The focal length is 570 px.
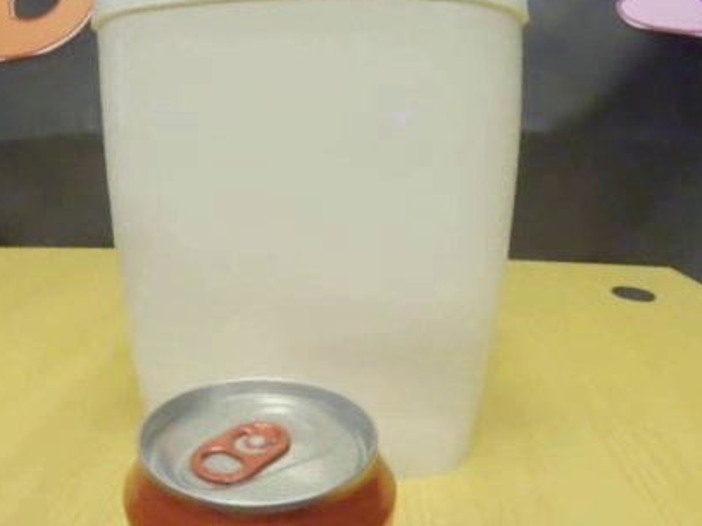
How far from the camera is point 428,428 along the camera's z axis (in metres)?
0.272

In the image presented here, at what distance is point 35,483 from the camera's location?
0.231 metres

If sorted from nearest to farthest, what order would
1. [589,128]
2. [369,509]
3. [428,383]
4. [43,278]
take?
[369,509], [428,383], [43,278], [589,128]

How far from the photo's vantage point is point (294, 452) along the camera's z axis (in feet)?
0.397

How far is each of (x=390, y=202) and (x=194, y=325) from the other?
0.377 feet

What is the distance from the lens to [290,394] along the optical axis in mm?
145

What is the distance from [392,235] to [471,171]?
0.047 metres

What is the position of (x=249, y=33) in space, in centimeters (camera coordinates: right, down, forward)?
(-3.9, -11.0, 21.1)

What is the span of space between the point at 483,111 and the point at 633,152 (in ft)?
1.912

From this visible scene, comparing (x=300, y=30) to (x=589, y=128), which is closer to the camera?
(x=300, y=30)

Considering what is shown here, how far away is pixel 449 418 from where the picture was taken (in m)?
0.272

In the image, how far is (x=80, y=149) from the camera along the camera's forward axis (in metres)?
0.738

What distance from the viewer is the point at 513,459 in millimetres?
286

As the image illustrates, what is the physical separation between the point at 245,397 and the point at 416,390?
5.52 inches

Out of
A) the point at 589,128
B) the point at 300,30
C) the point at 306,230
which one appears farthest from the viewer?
the point at 589,128

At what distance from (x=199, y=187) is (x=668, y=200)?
2.297 feet

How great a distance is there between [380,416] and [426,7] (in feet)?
0.713

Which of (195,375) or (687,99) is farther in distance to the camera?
(687,99)

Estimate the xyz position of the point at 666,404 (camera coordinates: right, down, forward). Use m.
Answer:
(0.232, 0.108, 0.341)

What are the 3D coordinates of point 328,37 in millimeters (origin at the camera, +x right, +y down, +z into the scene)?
(-6, -106, 210)

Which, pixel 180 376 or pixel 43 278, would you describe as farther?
pixel 43 278

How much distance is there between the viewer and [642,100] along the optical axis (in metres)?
0.660

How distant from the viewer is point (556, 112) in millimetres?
686
